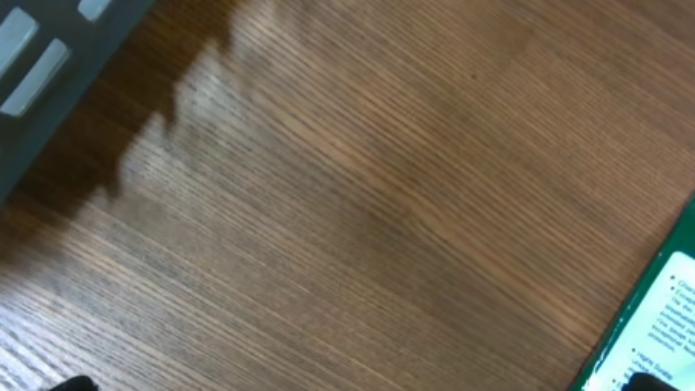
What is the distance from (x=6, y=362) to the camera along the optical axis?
192mm

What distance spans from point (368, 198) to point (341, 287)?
1.49 inches

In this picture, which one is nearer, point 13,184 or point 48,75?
point 48,75

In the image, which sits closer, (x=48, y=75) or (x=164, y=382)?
(x=48, y=75)

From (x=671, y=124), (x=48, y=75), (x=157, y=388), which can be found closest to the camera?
(x=48, y=75)

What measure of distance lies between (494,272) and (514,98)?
0.074m

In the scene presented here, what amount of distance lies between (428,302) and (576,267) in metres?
0.065

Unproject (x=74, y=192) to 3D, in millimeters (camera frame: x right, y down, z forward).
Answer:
(-107, -1, 198)

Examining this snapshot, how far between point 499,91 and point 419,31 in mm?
42

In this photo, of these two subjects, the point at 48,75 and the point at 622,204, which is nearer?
the point at 48,75

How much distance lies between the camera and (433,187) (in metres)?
0.206

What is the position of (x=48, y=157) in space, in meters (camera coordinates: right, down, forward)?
(-0.117, -0.015, 0.199)

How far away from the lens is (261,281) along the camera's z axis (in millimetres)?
199

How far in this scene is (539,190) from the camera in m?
0.208

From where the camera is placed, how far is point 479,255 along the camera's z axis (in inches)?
8.04

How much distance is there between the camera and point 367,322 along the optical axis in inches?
7.86

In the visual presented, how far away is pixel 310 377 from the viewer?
197 mm

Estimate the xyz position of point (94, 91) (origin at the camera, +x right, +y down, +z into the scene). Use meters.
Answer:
(-0.100, -0.041, 0.202)

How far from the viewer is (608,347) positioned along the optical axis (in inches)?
7.71

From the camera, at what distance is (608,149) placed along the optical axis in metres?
0.211

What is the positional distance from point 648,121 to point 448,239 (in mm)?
103

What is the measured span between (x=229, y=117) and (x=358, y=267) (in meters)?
0.080

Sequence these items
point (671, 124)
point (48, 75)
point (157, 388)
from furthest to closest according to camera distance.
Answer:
point (671, 124), point (157, 388), point (48, 75)
